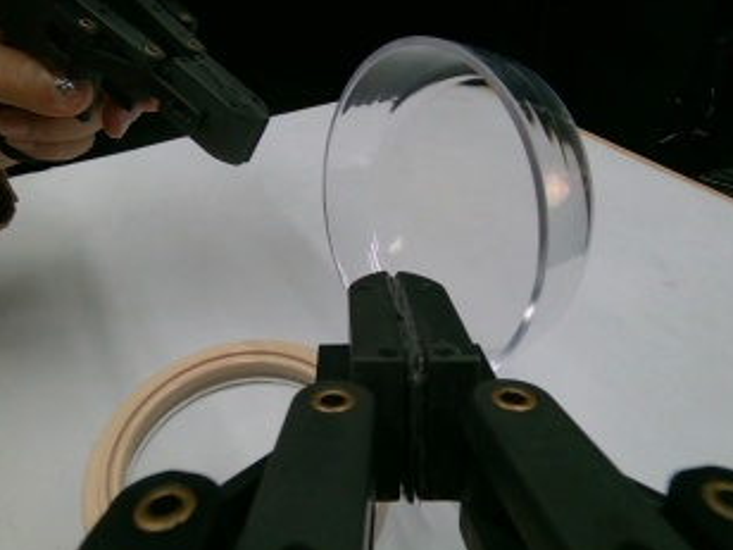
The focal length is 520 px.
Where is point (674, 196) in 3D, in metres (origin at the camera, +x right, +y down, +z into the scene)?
(0.236, -0.060, 0.403)

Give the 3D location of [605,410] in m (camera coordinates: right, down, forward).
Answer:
(0.116, 0.066, 0.254)

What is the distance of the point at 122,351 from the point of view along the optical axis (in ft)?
0.926

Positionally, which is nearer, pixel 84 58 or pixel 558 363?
pixel 84 58

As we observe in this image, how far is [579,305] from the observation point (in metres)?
0.310

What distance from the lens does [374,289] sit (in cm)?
10.9

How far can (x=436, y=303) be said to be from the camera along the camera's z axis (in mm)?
95

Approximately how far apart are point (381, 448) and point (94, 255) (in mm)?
332

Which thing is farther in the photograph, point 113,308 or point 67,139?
point 113,308

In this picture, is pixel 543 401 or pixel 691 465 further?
pixel 691 465

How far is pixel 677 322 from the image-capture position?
0.300 metres

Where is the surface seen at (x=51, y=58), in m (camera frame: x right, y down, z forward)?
(-0.117, -0.080, 0.186)

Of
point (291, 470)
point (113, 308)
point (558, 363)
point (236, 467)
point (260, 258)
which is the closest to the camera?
point (291, 470)

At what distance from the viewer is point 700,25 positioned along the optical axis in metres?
1.423

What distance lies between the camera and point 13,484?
222 mm

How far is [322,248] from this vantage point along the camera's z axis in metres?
0.353

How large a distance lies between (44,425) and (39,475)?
0.028m

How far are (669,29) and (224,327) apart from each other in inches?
61.53

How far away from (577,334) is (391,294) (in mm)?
219

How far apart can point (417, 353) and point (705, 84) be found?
6.109 ft

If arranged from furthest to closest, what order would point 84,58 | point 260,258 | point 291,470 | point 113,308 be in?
point 260,258 > point 113,308 > point 84,58 > point 291,470

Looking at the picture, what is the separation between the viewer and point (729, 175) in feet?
5.509

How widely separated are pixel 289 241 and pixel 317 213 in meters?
0.039
